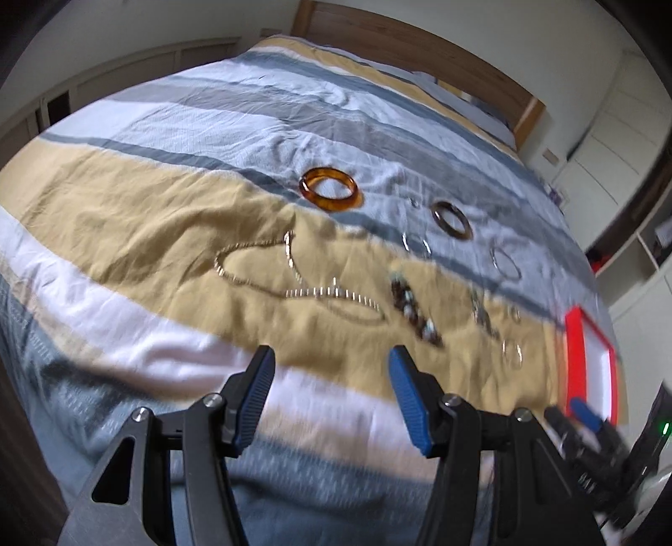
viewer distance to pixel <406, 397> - 0.089 m.
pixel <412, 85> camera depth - 1.062 m.
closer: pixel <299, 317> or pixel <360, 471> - Pixel <360, 471>.
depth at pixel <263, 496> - 0.108 m.
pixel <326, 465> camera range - 0.130 m.
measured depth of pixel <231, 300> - 0.187 m.
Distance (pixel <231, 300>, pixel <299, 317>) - 0.054 m.
